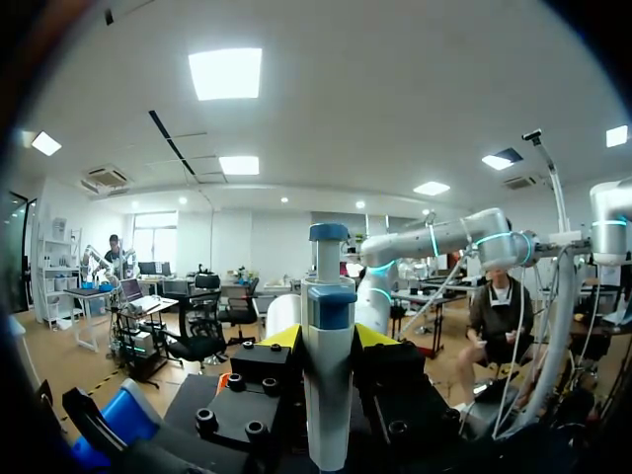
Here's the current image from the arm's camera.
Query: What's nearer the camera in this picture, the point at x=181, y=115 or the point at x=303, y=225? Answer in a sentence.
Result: From the camera's viewpoint, the closer of the point at x=181, y=115 and the point at x=303, y=225 is the point at x=181, y=115.
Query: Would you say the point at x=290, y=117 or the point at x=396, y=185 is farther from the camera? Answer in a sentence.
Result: Out of the point at x=290, y=117 and the point at x=396, y=185, the one further from the camera is the point at x=396, y=185.
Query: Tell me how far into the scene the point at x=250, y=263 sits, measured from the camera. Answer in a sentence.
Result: The range from the camera to the point at x=250, y=263 is 4.86 meters.
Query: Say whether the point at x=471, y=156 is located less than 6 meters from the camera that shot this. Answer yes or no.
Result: Yes.
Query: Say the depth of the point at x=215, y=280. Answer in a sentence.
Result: From where the picture was taken, the point at x=215, y=280 is about 2.21 meters away.
